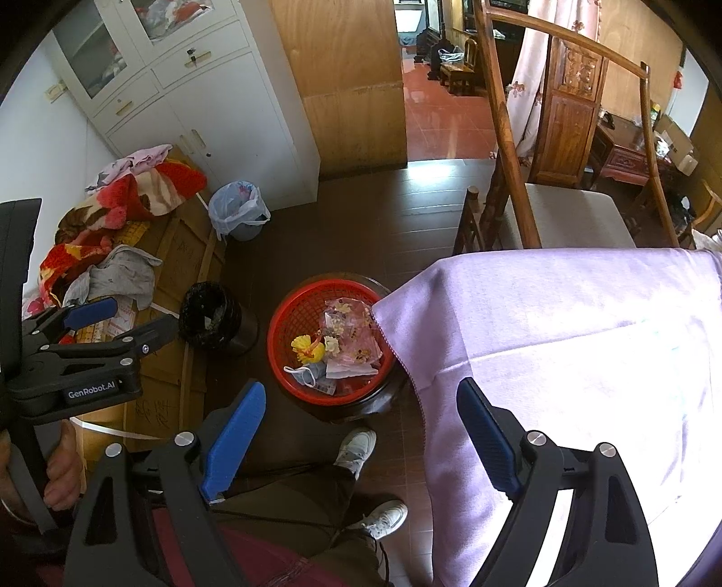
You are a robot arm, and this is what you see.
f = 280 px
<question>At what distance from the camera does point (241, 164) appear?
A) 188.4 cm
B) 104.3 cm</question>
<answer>B)</answer>
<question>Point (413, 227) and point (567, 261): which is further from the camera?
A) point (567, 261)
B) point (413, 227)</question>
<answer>B)</answer>
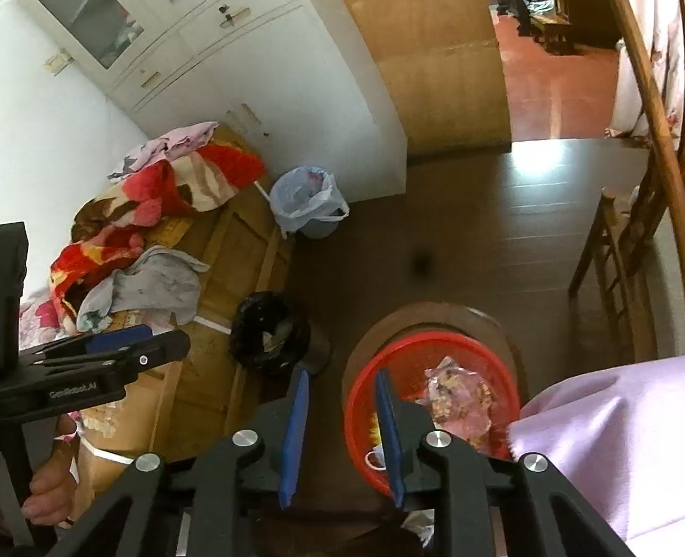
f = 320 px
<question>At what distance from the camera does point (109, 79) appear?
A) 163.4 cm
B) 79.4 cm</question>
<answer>B)</answer>
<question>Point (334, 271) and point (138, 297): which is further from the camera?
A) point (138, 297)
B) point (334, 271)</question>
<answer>B)</answer>
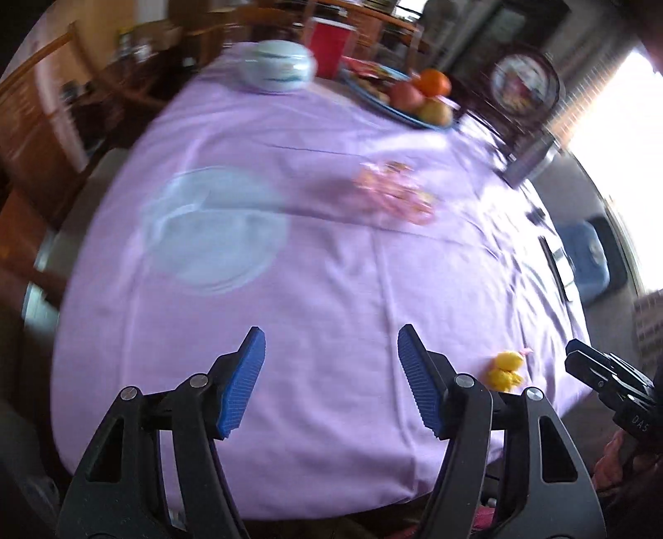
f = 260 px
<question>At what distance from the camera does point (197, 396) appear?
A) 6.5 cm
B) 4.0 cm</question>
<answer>A)</answer>
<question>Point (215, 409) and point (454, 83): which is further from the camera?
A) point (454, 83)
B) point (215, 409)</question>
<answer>A)</answer>
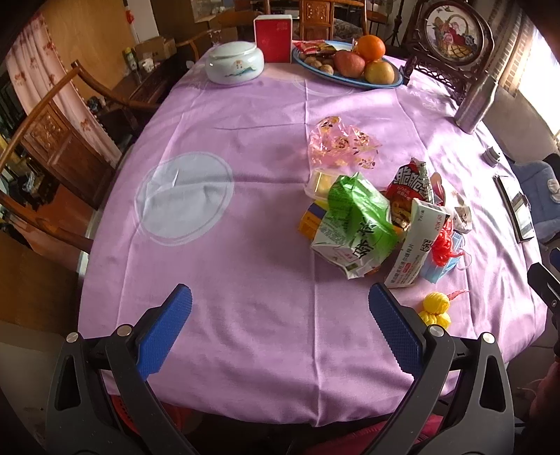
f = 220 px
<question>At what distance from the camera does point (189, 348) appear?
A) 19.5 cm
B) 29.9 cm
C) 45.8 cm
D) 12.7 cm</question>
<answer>A)</answer>
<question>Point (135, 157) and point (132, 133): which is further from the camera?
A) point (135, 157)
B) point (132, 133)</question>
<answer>B)</answer>
